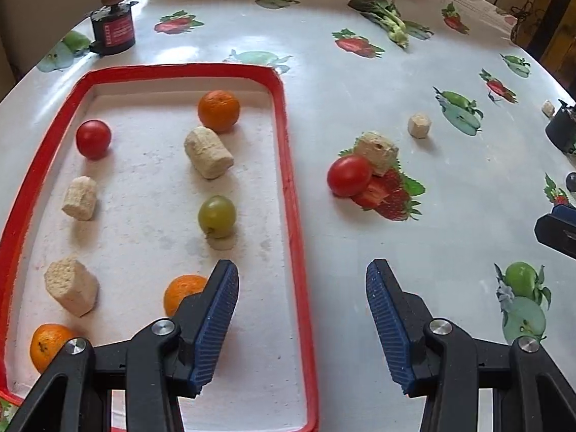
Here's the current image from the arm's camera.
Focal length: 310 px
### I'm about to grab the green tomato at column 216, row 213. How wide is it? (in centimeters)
Somewhere near 2.4 cm.

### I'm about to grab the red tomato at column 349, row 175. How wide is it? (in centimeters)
Somewhere near 3.7 cm.

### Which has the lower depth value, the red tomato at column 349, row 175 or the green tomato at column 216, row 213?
the green tomato

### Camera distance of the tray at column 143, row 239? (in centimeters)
The tray at column 143, row 239 sits about 19.4 cm away.

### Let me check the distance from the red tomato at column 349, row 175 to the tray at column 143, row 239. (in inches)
6.1 in or so.

